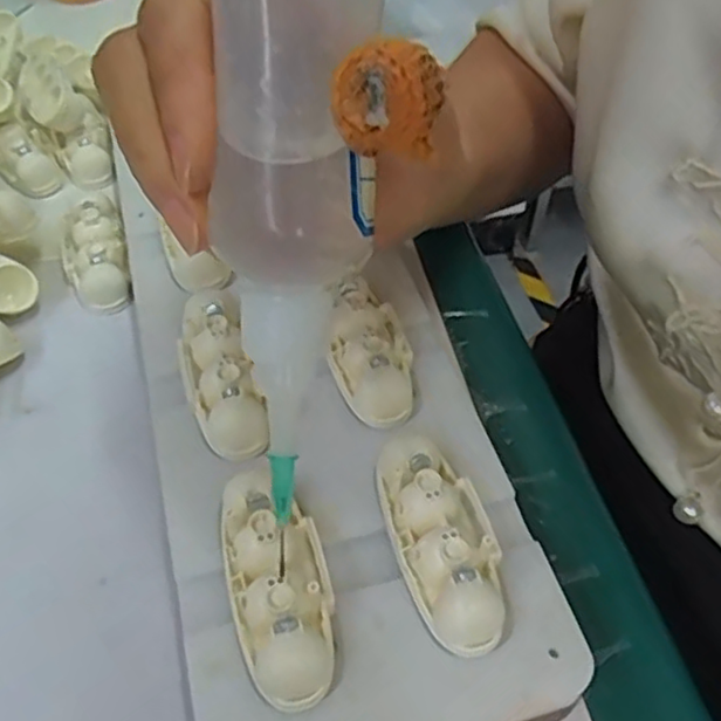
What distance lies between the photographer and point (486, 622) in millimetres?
193

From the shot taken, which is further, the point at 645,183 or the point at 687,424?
the point at 687,424

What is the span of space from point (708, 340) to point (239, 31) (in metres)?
0.172

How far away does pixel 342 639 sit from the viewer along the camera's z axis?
7.75 inches

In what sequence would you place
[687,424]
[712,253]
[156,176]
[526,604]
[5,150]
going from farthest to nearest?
1. [5,150]
2. [687,424]
3. [712,253]
4. [526,604]
5. [156,176]

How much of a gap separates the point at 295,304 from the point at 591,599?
0.129 metres

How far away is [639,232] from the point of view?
257 millimetres

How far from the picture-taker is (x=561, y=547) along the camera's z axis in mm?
238

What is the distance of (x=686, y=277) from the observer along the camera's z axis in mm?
246

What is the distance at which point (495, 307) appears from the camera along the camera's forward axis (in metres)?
0.308

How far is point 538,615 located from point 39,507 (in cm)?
15.5

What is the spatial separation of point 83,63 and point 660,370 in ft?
1.015

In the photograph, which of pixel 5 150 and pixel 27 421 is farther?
pixel 5 150

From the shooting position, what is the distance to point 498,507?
22.6cm

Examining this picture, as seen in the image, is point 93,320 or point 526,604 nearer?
point 526,604

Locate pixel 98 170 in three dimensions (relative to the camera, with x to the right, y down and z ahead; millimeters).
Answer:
(-117, -85, 346)

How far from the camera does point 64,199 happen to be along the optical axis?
0.345 meters

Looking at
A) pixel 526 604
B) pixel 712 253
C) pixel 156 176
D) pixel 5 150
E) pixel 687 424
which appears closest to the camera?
pixel 156 176

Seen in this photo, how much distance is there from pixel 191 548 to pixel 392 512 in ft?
0.186

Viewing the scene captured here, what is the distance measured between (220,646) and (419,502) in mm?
63

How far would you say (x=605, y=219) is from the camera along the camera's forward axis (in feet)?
0.883

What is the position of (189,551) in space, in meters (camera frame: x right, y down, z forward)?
(-0.047, 0.053, 0.213)

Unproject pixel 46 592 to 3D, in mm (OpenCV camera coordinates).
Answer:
(-92, 68, 225)
